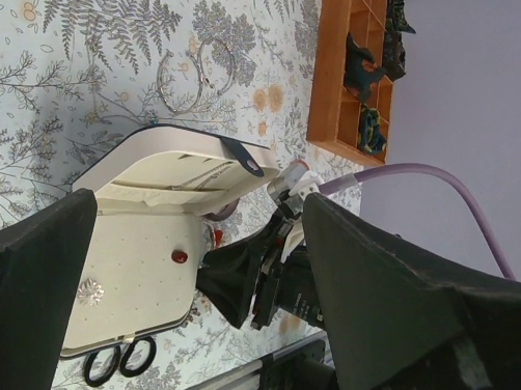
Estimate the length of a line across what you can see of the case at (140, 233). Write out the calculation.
Actual size ≈ 20.0 cm
Endpoints: (63, 355), (205, 132)
Size in pixels = √((205 - 63)² + (355 - 132)²) = 264 px
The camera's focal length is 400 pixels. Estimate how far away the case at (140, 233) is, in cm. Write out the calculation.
Depth = focal length × actual size / size in pixels = 400 × 20.0 / 264 = 30.3 cm
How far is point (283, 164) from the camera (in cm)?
59.6
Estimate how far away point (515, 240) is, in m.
0.720
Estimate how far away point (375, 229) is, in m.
0.105
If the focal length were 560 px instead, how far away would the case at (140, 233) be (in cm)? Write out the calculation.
Depth = focal length × actual size / size in pixels = 560 × 20.0 / 264 = 42.4 cm
